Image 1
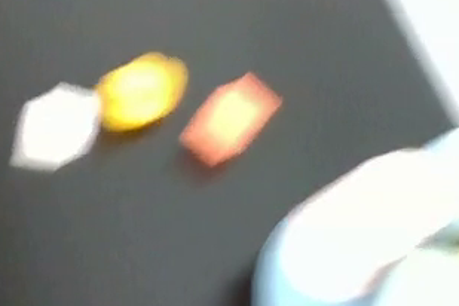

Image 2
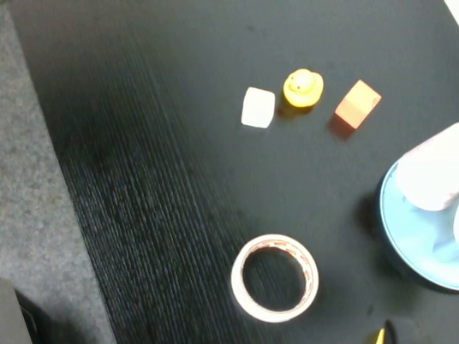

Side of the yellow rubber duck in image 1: left.
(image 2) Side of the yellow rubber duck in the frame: right.
